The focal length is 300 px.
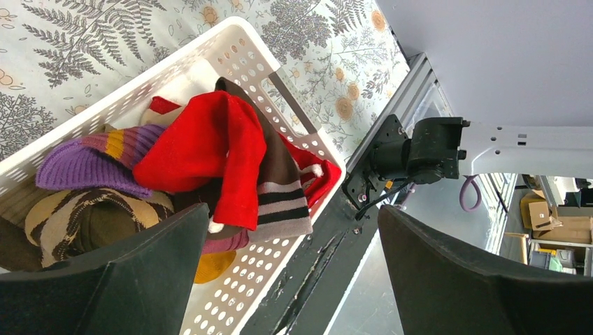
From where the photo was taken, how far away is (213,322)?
280 mm

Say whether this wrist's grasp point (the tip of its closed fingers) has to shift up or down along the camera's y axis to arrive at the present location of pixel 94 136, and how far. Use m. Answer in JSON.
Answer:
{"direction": "up", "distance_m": 0.043}

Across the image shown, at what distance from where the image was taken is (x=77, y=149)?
20.7 cm

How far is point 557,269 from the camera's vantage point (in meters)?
3.387

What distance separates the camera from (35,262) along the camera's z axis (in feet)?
0.765

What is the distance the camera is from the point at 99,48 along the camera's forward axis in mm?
283

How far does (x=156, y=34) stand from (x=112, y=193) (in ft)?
0.656

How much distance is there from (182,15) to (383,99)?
0.371 metres

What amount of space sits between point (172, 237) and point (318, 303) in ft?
1.190

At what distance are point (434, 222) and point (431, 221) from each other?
1.4 cm

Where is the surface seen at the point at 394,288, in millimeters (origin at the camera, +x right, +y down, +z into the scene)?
(41, 50, 126)

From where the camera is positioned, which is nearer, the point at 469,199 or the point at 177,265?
the point at 177,265

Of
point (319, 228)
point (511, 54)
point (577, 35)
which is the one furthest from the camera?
point (511, 54)

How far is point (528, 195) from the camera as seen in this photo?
3.548 m

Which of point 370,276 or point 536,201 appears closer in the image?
point 370,276

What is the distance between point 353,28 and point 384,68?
0.101 metres

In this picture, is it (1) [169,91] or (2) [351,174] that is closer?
(1) [169,91]

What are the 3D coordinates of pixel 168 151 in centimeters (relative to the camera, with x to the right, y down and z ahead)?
(-9.6, -1.4, 22.2)

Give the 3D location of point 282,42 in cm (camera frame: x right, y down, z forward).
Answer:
(-2.2, -18.2, 42.4)

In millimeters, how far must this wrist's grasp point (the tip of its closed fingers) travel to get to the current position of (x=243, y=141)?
116

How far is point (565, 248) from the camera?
3.363 metres

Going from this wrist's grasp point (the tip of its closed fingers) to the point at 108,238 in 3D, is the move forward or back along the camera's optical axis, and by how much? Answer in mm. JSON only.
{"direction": "forward", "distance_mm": 53}

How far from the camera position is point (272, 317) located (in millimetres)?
376

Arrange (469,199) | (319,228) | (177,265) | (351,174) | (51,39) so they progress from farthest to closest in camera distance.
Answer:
1. (469,199)
2. (351,174)
3. (319,228)
4. (51,39)
5. (177,265)

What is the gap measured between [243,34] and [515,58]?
577 millimetres

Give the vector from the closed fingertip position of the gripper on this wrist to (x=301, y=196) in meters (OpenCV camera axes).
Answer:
(0.006, 0.007, 0.154)

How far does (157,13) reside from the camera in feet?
1.049
